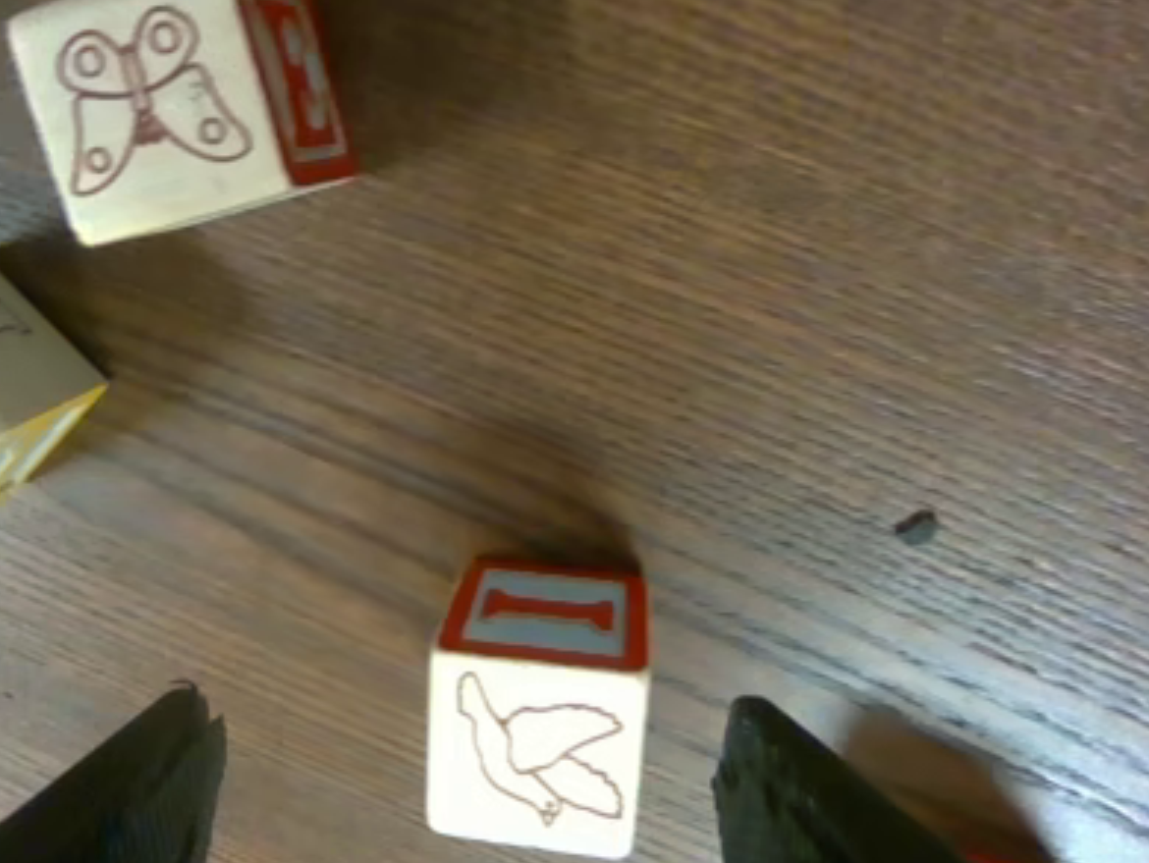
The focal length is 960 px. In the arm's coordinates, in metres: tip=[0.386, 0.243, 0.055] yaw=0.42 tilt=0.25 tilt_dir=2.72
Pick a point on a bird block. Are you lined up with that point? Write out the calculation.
Bird block: at (540, 649)
Where the gripper would land: (529, 515)
Error right in the image ≈ 0.005 m
Error up in the image ≈ -0.009 m
Image right, in the arm's axes = (cos(yaw), sin(yaw)) = (cos(0.42), sin(0.42)) = (0.913, 0.408)
Image up, in the arm's axes = (-sin(yaw), cos(yaw)) = (-0.408, 0.913)
Move = error right × image right + error up × image up = 0.005 × (0.913, 0.408) + (-0.009) × (-0.408, 0.913) = (0.008, -0.006) m
Goal = tip + move = (0.386, 0.243) + (0.008, -0.006) = (0.394, 0.237) m
Length of the move = √(0.008² + (-0.006)²) = 0.010 m
Lined up (within 0.02 m)? 0.010 < 0.02, so yes
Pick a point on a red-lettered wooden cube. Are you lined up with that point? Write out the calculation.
Red-lettered wooden cube: at (166, 60)
Where the gripper would land: (529, 515)
Error right in the image ≈ -0.041 m
Error up in the image ≈ 0.068 m
Image right, in the arm's axes = (cos(yaw), sin(yaw)) = (cos(0.42), sin(0.42)) = (0.913, 0.408)
Image up, in the arm's axes = (-sin(yaw), cos(yaw)) = (-0.408, 0.913)
Move = error right × image right + error up × image up = -0.041 × (0.913, 0.408) + 0.068 × (-0.408, 0.913) = (-0.065, 0.045) m
Goal = tip + move = (0.386, 0.243) + (-0.065, 0.045) = (0.321, 0.288) m
Length of the move = √((-0.065)² + 0.045²) = 0.079 m
Lined up (within 0.02 m)? 0.079 ≥ 0.02, so no
